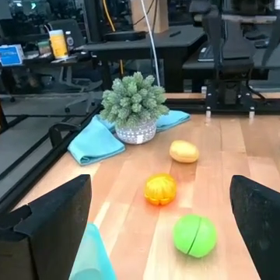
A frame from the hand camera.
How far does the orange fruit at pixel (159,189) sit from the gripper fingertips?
27.3 cm, roughly.
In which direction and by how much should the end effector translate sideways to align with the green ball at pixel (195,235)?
Best guess: 5.4 cm to the right.
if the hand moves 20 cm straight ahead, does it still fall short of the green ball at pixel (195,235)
no
